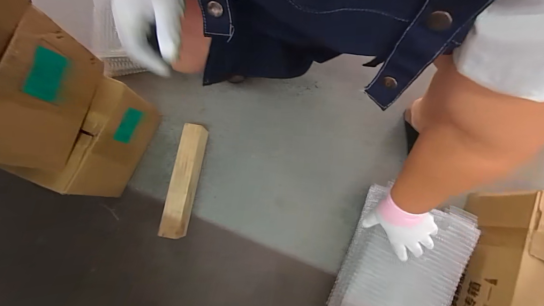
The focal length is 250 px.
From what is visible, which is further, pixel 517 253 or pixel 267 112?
pixel 267 112

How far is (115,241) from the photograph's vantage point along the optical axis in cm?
63.7

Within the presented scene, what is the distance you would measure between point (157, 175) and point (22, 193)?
373mm

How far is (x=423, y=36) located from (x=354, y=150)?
0.56 metres

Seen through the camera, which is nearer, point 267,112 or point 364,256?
point 364,256

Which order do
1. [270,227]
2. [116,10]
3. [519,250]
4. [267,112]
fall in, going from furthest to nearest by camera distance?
[267,112] → [270,227] → [519,250] → [116,10]

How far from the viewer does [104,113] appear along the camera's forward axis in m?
0.54

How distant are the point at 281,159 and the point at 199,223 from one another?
0.28 m

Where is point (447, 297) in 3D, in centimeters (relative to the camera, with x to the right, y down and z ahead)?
(35.1, 28.9, 50.8)

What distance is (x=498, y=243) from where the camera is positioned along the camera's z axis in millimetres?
521

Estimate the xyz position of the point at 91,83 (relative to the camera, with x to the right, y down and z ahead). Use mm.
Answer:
(-372, -143, 524)

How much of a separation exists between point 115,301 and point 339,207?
58.6cm

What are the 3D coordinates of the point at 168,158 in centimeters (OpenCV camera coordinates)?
(-27.9, 1.4, 68.3)

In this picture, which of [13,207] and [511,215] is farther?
[13,207]

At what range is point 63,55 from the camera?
459 millimetres

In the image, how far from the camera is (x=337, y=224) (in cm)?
65.8

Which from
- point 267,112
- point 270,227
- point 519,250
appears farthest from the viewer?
point 267,112

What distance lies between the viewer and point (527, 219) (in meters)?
0.49

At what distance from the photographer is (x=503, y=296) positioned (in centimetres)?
47.4

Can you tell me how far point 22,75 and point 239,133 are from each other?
0.45 meters

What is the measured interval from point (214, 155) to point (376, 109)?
46.8 cm

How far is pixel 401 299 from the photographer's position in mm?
500

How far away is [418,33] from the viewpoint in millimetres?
174
